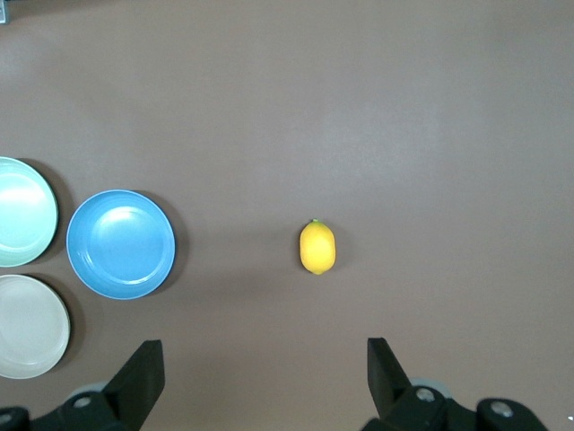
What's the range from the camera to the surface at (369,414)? 63.9 cm
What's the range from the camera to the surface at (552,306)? 60.5 cm
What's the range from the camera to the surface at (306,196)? 61.2 cm
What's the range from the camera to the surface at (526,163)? 58.7 cm
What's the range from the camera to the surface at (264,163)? 61.1 cm
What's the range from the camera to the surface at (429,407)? 9.8 cm
